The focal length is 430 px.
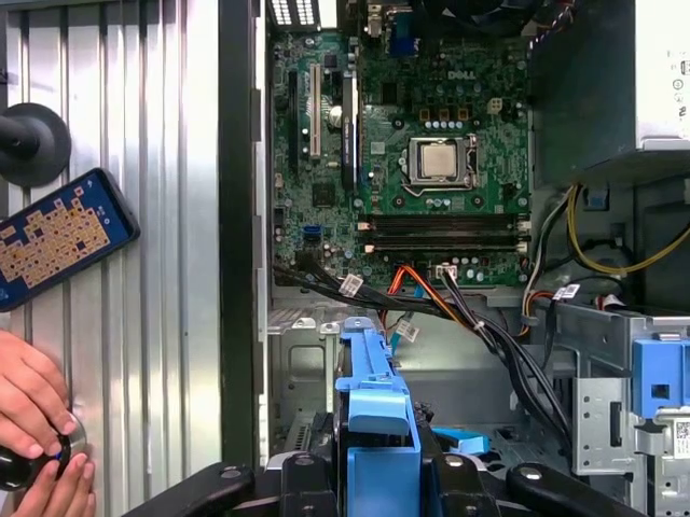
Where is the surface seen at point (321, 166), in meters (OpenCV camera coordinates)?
(-0.022, -0.092, 0.406)

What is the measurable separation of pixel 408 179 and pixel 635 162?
181 mm

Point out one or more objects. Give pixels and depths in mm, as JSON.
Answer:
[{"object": "disk", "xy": [372, 402], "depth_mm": 127}, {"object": "phone", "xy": [59, 231], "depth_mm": 413}]

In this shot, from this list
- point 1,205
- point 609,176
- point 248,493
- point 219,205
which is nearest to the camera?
point 248,493

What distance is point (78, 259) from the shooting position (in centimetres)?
41.3

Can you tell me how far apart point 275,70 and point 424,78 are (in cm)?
14.2

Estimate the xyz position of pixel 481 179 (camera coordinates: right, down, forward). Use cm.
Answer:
(13.0, -8.0, 40.6)

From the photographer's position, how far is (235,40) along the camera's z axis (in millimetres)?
250

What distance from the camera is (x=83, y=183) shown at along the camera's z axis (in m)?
0.412

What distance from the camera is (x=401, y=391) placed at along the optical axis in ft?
0.464

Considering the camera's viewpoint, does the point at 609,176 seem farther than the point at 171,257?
No

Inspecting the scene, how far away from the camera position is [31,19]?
1.393 feet

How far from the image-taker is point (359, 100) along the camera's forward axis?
339 mm

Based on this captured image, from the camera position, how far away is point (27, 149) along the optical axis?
40.5 cm

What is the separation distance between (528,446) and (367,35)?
41.5 centimetres

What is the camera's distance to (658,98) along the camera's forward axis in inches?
10.40

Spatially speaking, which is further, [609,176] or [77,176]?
[77,176]

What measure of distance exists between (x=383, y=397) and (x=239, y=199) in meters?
0.162
